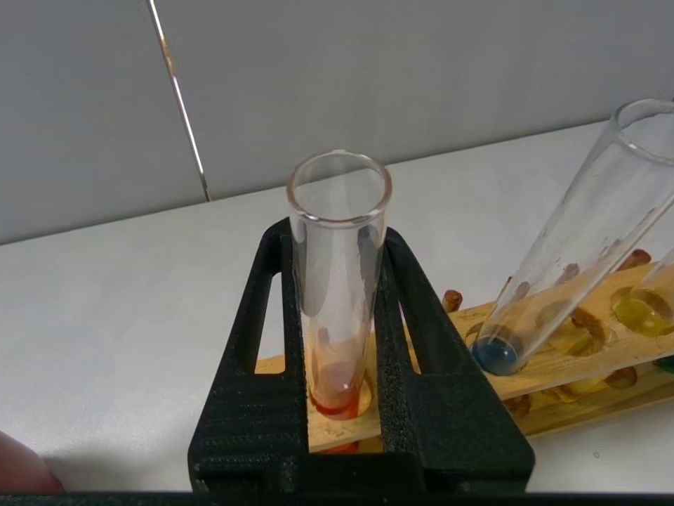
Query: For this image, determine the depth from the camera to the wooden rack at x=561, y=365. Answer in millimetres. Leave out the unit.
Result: 175
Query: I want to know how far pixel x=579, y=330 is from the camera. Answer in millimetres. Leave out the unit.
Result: 188
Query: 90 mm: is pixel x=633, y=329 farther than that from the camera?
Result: Yes
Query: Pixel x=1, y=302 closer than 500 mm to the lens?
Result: Yes
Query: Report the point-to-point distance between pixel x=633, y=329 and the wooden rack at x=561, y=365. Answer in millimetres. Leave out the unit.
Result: 36
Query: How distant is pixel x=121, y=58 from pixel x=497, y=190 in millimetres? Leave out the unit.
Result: 275
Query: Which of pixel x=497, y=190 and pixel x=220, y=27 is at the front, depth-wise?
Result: pixel x=220, y=27
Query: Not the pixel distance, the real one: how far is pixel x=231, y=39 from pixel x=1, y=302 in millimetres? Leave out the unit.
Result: 237
